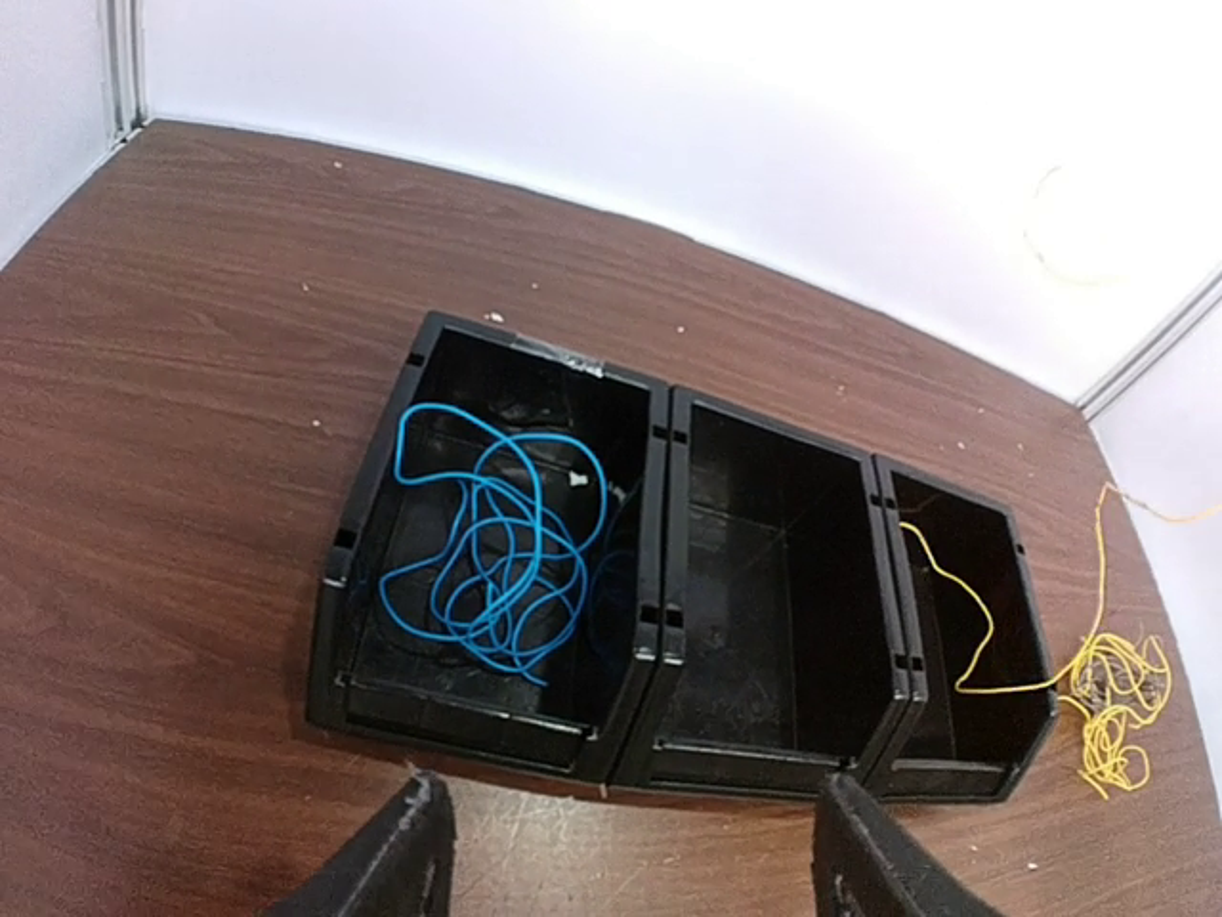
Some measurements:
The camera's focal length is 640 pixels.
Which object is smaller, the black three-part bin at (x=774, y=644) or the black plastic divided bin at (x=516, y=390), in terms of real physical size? The black plastic divided bin
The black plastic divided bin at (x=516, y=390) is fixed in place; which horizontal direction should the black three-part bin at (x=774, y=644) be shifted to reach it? Left
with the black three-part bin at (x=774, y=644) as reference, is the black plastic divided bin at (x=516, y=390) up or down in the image Up
